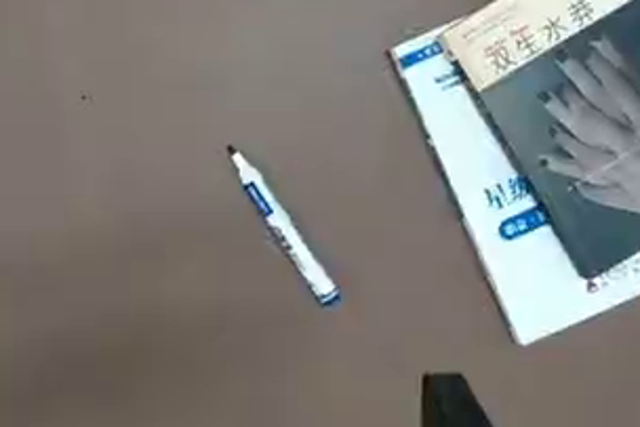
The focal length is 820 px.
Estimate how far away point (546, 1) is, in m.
0.590
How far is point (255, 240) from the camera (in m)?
0.606
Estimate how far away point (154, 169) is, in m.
0.608
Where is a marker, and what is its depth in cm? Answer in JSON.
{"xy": [281, 226], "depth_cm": 59.5}
